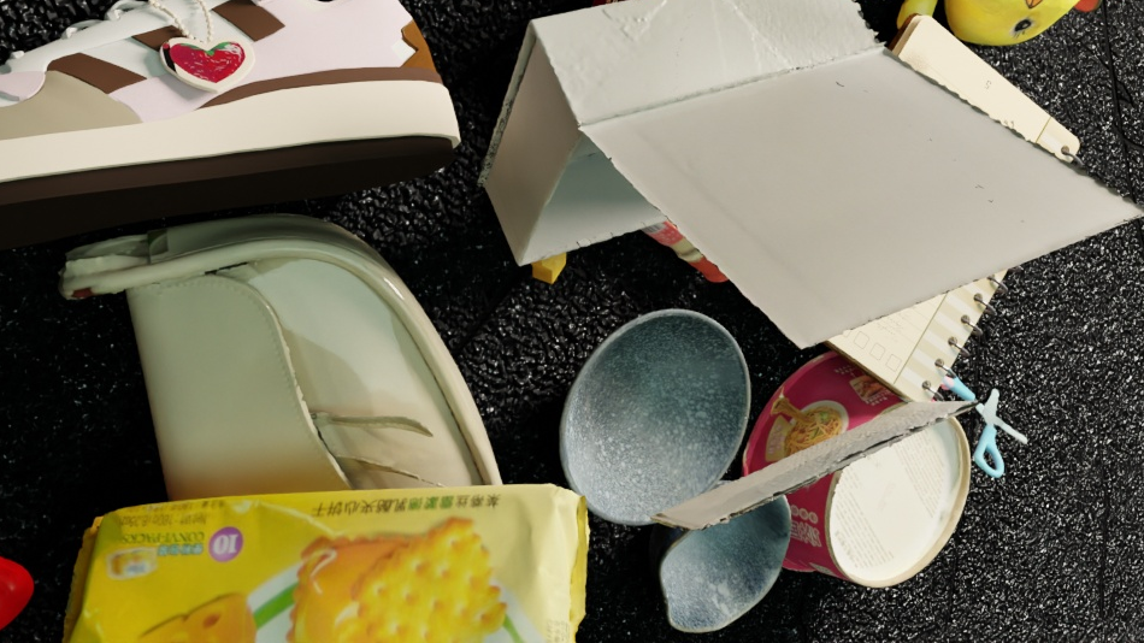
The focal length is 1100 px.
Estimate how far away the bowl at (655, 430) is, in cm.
69.4
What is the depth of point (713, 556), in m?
0.72
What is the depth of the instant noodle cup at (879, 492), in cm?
80.6
